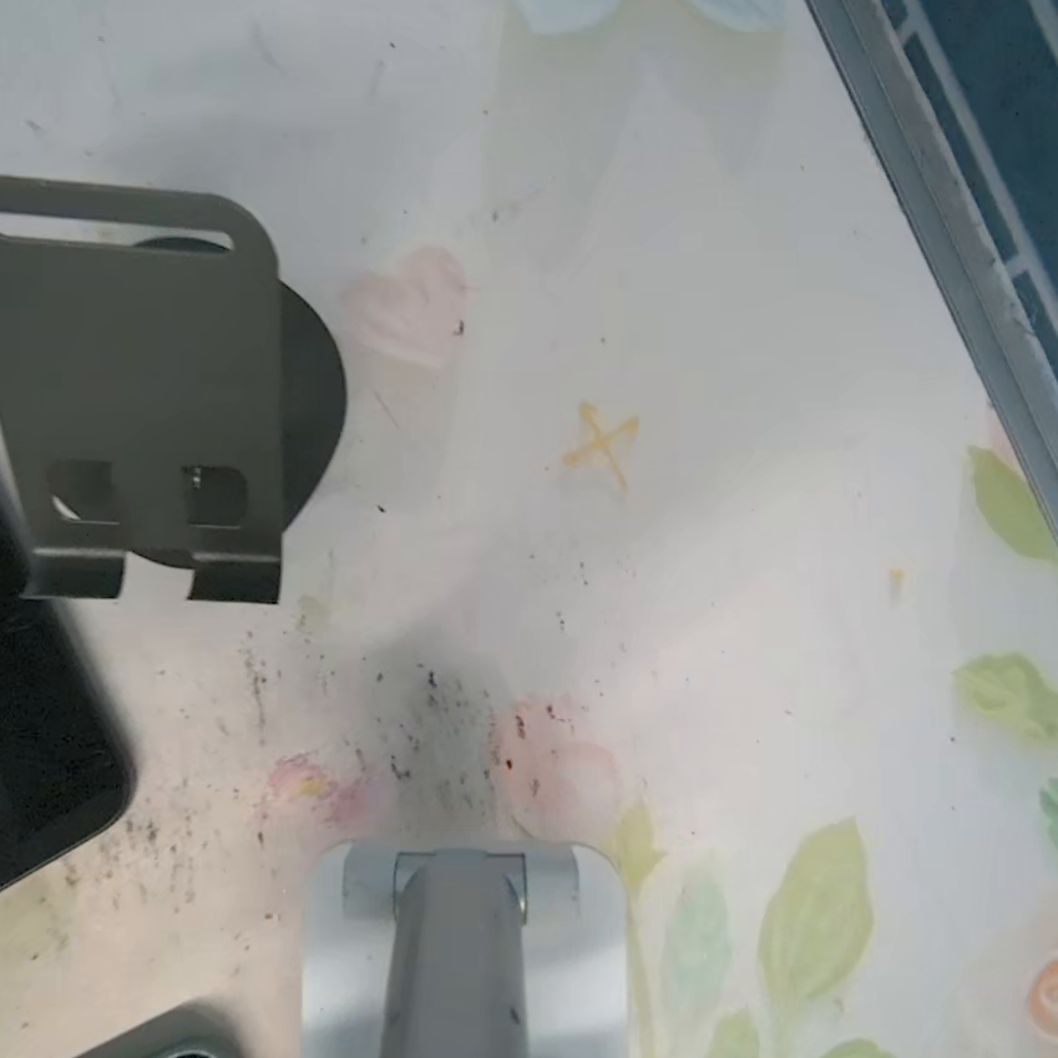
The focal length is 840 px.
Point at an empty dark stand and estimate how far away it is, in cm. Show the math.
Position in the image: (132, 371)
Edges: (141, 557), (151, 189)
Span in pixels = sqrt((151 - 141)^2 + (557 - 189)^2) = 368 px
True span ≈ 7.8 cm
Depth = focal length * true span / span in pixels = 840 * 7.8 / 368 = 17.8 cm
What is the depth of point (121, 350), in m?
0.17
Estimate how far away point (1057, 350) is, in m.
0.31
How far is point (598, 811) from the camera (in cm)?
24.0
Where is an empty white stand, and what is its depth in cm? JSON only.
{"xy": [454, 1016], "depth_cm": 11.9}
